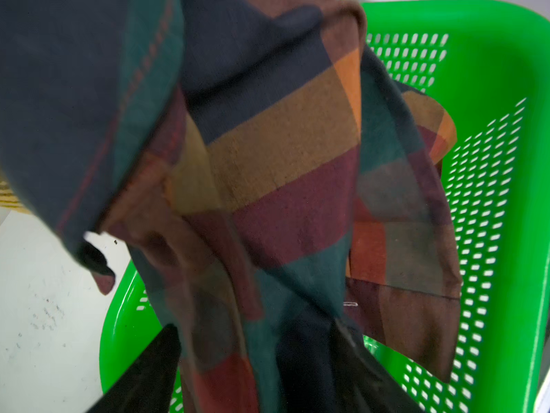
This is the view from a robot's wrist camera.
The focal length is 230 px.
Q1. Estimate the true distance between the spot at pixel (468, 252) and the spot at pixel (513, 314).
a: 4.5 centimetres b: 9.0 centimetres c: 1.1 centimetres d: 2.2 centimetres
A1. a

Q2. Estimate the true distance between the spot at pixel (437, 326) and the spot at pixel (354, 135).
a: 7.2 centimetres b: 10.2 centimetres c: 5.1 centimetres d: 3.6 centimetres
A2. b

Q3. Estimate the true distance between the spot at pixel (474, 262) and the spot at pixel (426, 341).
a: 7.3 centimetres b: 11.4 centimetres
A3. a

Q4. How far is the spot at pixel (310, 60) from where the picture was taken?
a: 7.7 centimetres b: 3.6 centimetres
A4. a

Q5. What distance is the spot at pixel (354, 135) from the camera at?
a: 8.7 centimetres b: 4.5 centimetres c: 2.3 centimetres
A5. a

Q6. Would you say the spot at pixel (468, 252) or the spot at pixel (426, 341) is farther from the camera?
a: the spot at pixel (426, 341) b: the spot at pixel (468, 252)
A6. b

